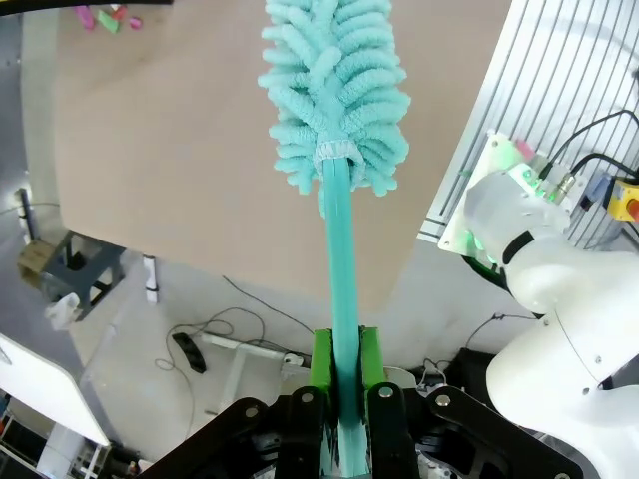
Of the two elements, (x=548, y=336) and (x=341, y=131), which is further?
(x=548, y=336)

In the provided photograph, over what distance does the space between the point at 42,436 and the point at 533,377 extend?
6.430 m

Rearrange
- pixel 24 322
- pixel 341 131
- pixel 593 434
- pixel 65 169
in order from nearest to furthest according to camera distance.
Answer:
1. pixel 341 131
2. pixel 593 434
3. pixel 65 169
4. pixel 24 322

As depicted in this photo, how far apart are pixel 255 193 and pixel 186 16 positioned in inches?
10.13

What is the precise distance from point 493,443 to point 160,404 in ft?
10.220

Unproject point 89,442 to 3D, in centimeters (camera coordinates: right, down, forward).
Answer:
(-332.1, 276.9, 380.2)

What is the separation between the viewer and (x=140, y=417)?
2802 mm

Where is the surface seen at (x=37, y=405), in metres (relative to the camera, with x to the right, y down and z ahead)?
(-1.262, 0.700, 1.115)

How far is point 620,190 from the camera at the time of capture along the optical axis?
526mm

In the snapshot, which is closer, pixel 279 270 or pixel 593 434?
pixel 593 434

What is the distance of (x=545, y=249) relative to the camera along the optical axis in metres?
0.407

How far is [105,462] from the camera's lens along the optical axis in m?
3.477

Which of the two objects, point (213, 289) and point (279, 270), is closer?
point (279, 270)

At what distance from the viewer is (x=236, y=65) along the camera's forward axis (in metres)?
0.395

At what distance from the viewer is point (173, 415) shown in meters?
2.640

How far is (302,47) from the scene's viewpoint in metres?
0.118

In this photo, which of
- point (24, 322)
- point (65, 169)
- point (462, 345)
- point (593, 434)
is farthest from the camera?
point (24, 322)

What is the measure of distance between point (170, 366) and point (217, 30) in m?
2.339

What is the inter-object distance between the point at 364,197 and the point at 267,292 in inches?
53.13

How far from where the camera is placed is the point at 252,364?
2.032 m

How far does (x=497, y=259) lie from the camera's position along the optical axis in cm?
50.0

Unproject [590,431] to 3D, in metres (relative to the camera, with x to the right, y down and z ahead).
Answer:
(0.289, 0.202, 0.280)

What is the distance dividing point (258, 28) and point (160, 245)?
369mm
